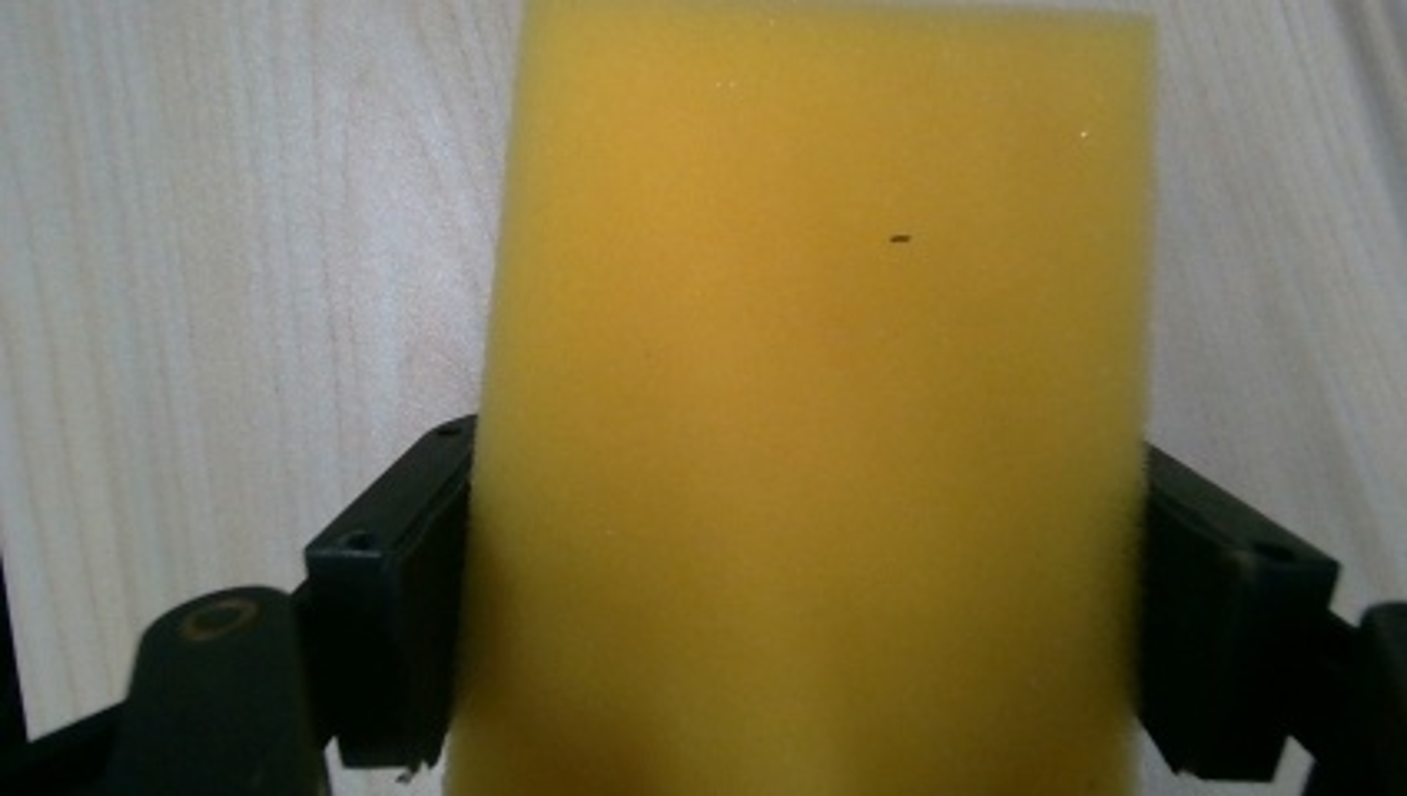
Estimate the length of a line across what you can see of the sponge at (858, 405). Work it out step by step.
Physical size ≈ 6.9 cm
Opposite edges: (487, 394), (1144, 414)
Apparent size = √((1144 − 487)² + (414 − 394)²) = 657 px
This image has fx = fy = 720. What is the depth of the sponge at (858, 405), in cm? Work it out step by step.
Distance from the camera = focal length × physical size / apparent size = 720 × 6.9 / 657 = 7.6 cm
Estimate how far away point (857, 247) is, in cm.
7.1
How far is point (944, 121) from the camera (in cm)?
7.2
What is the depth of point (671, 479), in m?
0.071
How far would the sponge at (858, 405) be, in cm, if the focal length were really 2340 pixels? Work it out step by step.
Distance from the camera = focal length × physical size / apparent size = 2340 × 6.9 / 657 = 24.6 cm
